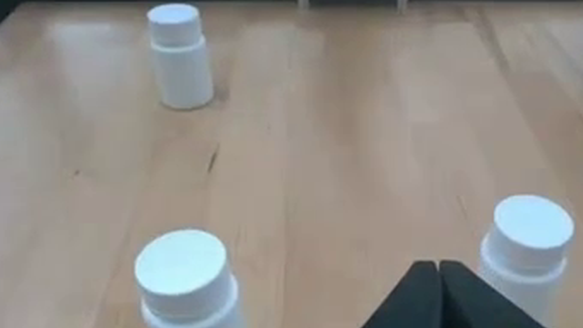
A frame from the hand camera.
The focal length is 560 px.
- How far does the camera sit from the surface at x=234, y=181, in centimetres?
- Seen from the camera, the surface at x=234, y=181 lies at a depth of 38.1 cm.
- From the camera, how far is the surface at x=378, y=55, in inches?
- Measured from the camera, the surface at x=378, y=55 is 20.5 in away.
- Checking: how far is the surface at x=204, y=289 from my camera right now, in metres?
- From the viewpoint of this photo, the surface at x=204, y=289 is 0.222 m away.
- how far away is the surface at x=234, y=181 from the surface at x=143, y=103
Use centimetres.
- The surface at x=143, y=103 and the surface at x=234, y=181 sit about 12.9 cm from each other.
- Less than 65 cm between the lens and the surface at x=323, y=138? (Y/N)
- Y
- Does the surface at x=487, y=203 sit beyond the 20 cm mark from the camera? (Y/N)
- Y
